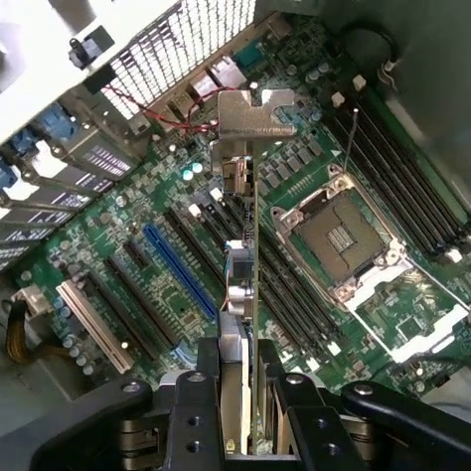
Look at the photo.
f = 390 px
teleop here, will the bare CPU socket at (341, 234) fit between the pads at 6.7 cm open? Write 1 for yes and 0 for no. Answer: 1
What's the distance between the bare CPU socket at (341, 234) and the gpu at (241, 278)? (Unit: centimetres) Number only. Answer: 18.5
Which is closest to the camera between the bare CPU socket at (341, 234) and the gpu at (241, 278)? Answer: gpu
